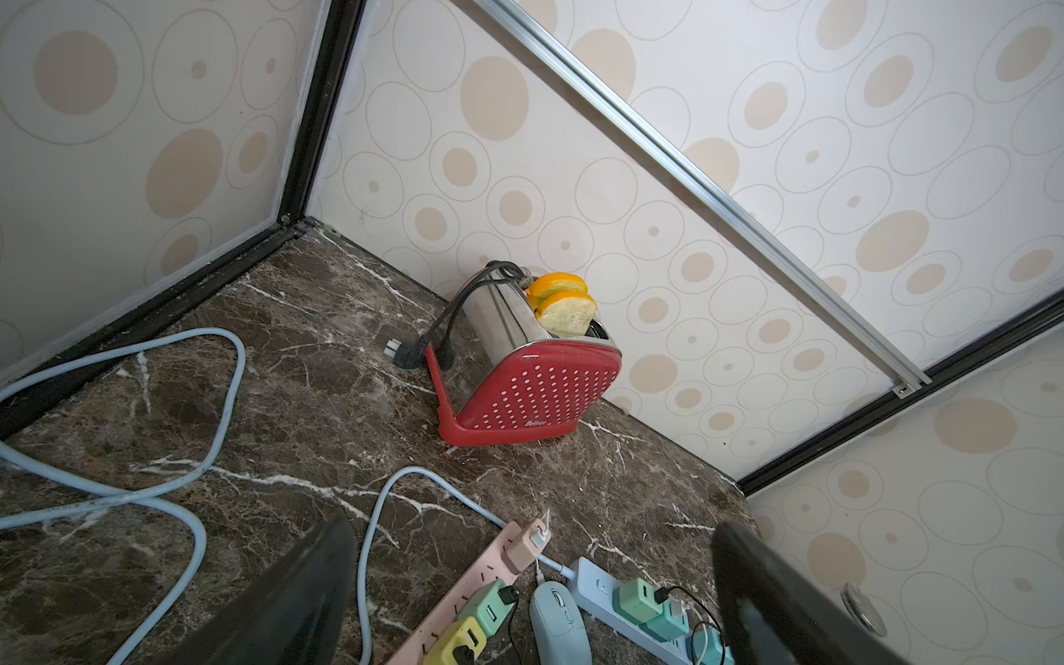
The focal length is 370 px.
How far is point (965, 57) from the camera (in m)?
0.500
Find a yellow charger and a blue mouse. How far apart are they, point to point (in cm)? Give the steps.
Yellow charger: pixel (463, 633), depth: about 30.8 cm
Blue mouse: pixel (559, 629), depth: about 40.3 cm
Offset in the image plane: about 11.0 cm
Depth offset = 40.3 - 30.8 = 9.5 cm
Straight-line distance = sqrt(offset in the image plane^2 + depth offset^2) = sqrt(11.0^2 + 9.5^2) = 14.5 cm
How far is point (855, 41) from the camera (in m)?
0.498
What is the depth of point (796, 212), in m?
0.626
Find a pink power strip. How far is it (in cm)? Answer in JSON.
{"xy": [478, 573], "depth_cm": 39.6}
